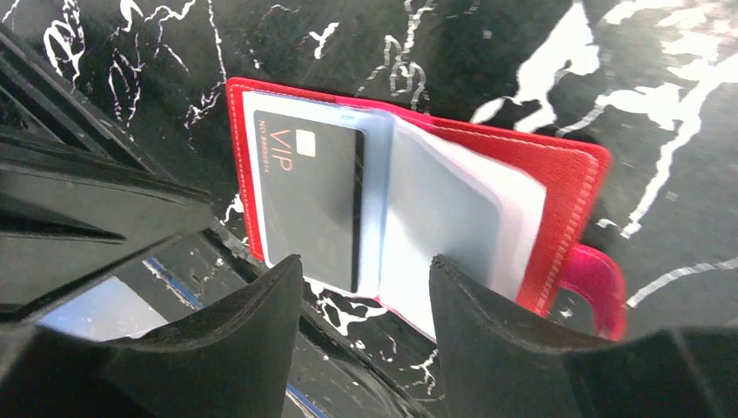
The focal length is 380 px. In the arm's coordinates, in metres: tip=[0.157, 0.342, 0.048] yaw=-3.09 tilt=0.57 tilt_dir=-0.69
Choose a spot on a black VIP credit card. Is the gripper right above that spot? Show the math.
Black VIP credit card: pixel (311, 151)
Going straight down, the gripper lands at: (386, 233)
Offset right in the image ≈ -0.034 m
Offset up in the image ≈ 0.034 m
Image right, in the arm's axes = (cos(yaw), sin(yaw)) = (cos(-3.09), sin(-3.09)) = (-0.999, -0.052)
Image up, in the arm's axes = (-sin(yaw), cos(yaw)) = (0.052, -0.999)
Move = offset right · image right + offset up · image up = -0.034 · (-0.999, -0.052) + 0.034 · (0.052, -0.999) = (0.036, -0.032) m
New position = tip + move = (0.157, 0.342) + (0.036, -0.032) = (0.193, 0.310) m
Distance to move = √(0.036² + (-0.032)²) = 0.048 m
Lined up (within 0.02 m)? 0.048 ≥ 0.02, so no
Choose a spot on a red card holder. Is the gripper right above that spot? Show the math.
Red card holder: pixel (565, 163)
Going straight down, the gripper lands at: (386, 233)
Offset right in the image ≈ 0.063 m
Offset up in the image ≈ 0.042 m
Image right, in the arm's axes = (cos(yaw), sin(yaw)) = (cos(-3.09), sin(-3.09)) = (-0.999, -0.052)
Image up, in the arm's axes = (-sin(yaw), cos(yaw)) = (0.052, -0.999)
Move = offset right · image right + offset up · image up = 0.063 · (-0.999, -0.052) + 0.042 · (0.052, -0.999) = (-0.061, -0.045) m
New position = tip + move = (0.157, 0.342) + (-0.061, -0.045) = (0.096, 0.297) m
Distance to move = √((-0.061)² + (-0.045)²) = 0.076 m
Lined up (within 0.02 m)? 0.076 ≥ 0.02, so no
